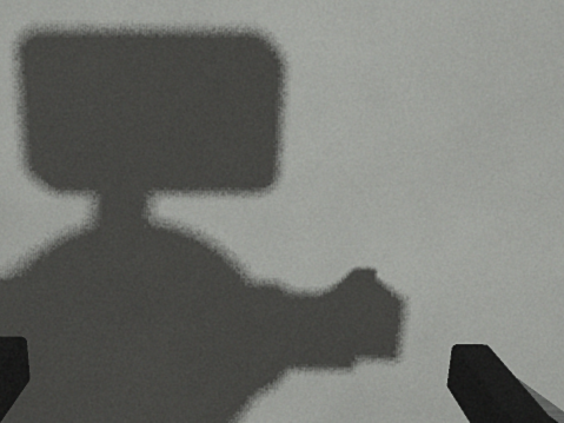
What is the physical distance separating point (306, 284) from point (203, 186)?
0.137 ft

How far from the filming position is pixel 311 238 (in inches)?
6.16

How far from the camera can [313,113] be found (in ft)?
0.48

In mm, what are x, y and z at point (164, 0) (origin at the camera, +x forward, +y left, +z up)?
(135, 29, 52)

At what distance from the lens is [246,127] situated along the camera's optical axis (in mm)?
146

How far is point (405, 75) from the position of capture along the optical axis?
145 mm

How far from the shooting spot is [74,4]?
133 millimetres

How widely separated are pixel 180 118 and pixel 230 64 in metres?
0.02

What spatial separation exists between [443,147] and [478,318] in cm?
5.4

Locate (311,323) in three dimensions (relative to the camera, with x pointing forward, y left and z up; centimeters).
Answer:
(16.4, -0.9, -3.3)

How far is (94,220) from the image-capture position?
15.0cm

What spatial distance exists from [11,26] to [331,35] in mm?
80

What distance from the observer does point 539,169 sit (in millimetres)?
155

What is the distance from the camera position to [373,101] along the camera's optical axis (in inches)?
5.76

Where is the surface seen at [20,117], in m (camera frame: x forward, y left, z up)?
(0.140, 0.068, 0.025)

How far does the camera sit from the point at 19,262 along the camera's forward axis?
0.498 feet
